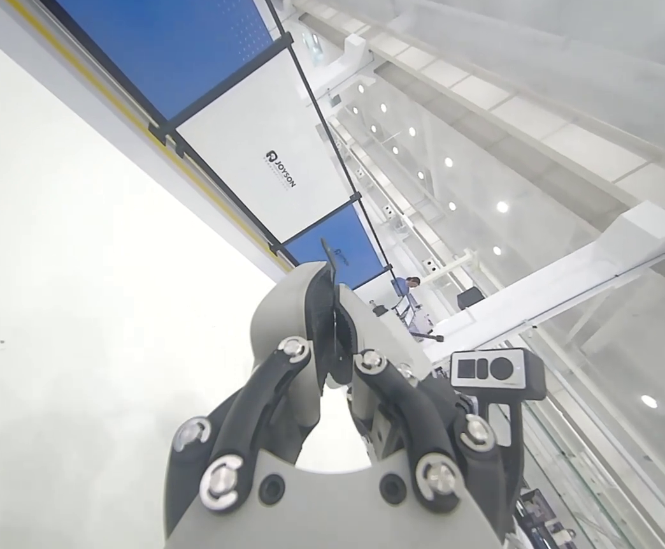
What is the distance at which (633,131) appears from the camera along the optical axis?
8.418ft

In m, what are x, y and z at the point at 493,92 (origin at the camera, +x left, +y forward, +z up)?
(-2.000, 3.636, 2.270)

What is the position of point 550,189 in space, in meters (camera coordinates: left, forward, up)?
(-2.582, 3.437, 1.014)

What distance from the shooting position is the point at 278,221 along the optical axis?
274.2 cm

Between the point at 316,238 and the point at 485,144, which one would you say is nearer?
the point at 316,238

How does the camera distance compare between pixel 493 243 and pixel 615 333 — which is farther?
pixel 493 243

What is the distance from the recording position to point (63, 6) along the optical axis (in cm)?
146.7

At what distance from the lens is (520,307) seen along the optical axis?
2838 millimetres

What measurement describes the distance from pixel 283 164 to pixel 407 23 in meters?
4.129

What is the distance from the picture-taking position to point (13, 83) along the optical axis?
274mm

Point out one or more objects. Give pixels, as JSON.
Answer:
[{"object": "zip tie", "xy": [330, 258]}]

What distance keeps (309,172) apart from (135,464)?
246.8 centimetres

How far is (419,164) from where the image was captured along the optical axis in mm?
5500

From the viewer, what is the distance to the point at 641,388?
331.6 cm

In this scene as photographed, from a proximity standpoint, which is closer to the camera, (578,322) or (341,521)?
(341,521)

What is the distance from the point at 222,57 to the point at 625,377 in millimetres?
5347

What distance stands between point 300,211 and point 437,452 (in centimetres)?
276.4

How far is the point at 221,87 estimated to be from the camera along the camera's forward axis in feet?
6.063
